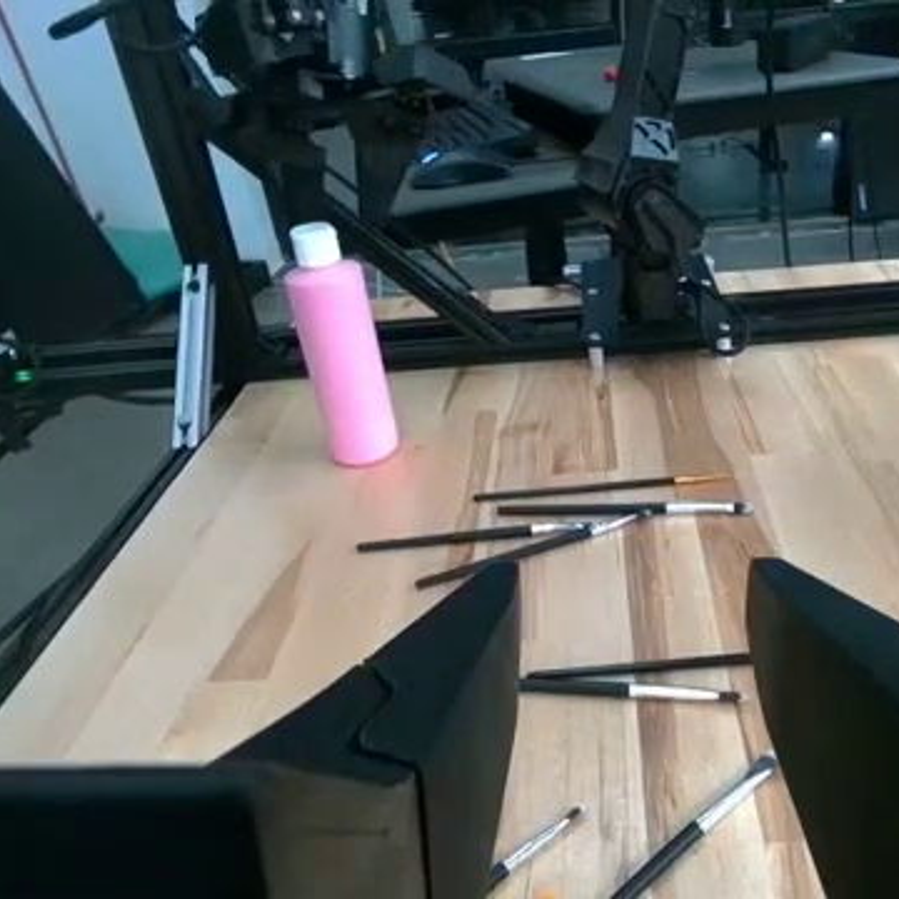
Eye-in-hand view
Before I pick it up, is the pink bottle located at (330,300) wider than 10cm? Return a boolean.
false
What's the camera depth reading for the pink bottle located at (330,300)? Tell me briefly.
I'd say 50.6cm.
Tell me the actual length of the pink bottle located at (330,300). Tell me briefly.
16.5cm end to end.
